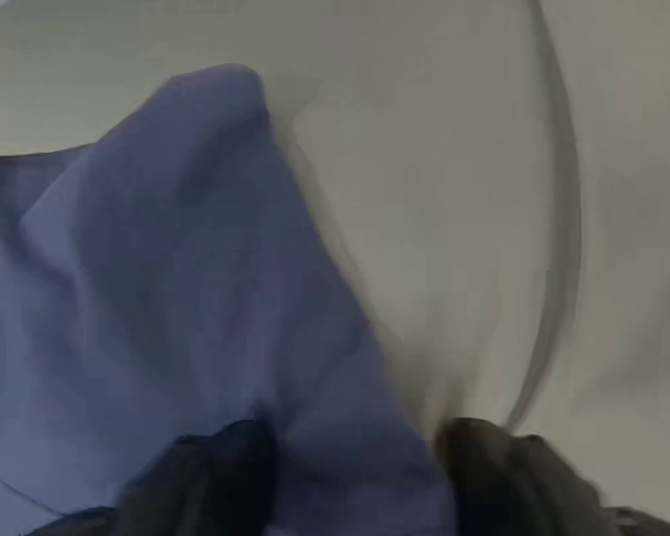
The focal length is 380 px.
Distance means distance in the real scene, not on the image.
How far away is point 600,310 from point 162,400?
0.474 feet

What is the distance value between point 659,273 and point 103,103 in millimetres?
282

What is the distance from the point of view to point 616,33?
17.8 cm

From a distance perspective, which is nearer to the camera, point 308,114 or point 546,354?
point 546,354

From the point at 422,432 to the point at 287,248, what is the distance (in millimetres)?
70

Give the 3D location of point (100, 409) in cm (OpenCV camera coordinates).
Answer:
(-7.5, 4.4, 10.0)

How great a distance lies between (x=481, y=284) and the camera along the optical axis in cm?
11.4

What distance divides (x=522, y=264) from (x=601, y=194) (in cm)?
5.3

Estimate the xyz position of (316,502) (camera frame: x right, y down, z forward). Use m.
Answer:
(-0.006, 0.064, 0.091)

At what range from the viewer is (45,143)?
17.1 centimetres

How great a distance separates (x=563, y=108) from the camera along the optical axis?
0.477 feet

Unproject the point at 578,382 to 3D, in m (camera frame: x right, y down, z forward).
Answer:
(0.075, 0.036, 0.097)

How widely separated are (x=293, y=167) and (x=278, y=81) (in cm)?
5.7

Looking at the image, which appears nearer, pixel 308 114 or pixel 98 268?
pixel 98 268

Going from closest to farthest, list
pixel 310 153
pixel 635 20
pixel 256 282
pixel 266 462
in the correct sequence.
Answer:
pixel 266 462
pixel 256 282
pixel 310 153
pixel 635 20

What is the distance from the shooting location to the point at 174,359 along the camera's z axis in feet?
0.36

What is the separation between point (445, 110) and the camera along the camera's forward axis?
0.483 ft

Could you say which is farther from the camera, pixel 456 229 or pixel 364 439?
pixel 456 229

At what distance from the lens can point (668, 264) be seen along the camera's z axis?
109mm

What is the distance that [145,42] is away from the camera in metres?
0.20

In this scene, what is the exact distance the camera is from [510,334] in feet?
0.35

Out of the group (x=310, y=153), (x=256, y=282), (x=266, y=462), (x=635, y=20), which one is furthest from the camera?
(x=635, y=20)

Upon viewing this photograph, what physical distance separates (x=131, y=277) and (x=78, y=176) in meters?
0.04
